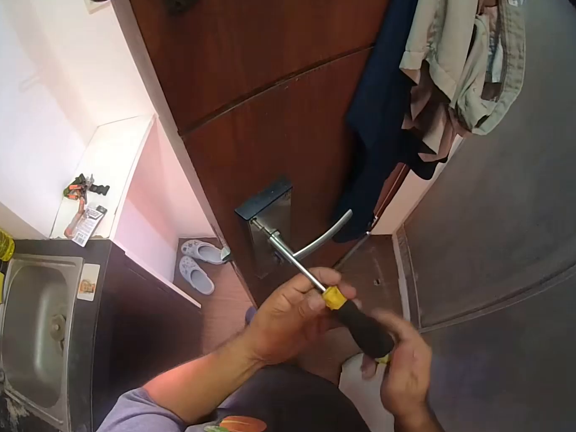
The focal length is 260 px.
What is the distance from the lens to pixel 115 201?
20.48 inches

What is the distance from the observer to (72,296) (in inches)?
15.75

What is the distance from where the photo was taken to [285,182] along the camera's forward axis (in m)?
0.302

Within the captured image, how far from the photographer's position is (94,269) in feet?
1.424

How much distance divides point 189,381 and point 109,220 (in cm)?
42.7

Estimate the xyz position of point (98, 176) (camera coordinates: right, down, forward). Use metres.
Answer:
(-0.513, -0.119, 0.564)

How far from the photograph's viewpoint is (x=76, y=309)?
0.388 metres

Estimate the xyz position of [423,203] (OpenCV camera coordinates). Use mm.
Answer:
(660, -68, 1136)

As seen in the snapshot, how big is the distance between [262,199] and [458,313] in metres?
1.011

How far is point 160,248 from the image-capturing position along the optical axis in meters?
1.113

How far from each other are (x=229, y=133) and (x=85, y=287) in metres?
0.494

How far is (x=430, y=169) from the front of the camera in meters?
0.662

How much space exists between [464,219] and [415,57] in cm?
83.9

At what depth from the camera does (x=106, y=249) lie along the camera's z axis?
465 millimetres

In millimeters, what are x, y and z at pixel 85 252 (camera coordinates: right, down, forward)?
(-454, 77, 449)

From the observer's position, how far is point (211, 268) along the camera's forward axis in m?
1.346
